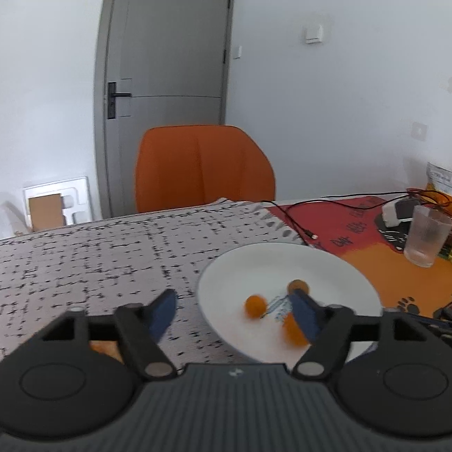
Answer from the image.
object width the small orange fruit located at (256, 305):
2.4 centimeters.
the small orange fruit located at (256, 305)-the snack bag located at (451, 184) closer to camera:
The small orange fruit.
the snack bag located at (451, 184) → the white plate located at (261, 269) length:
59.3 centimeters.
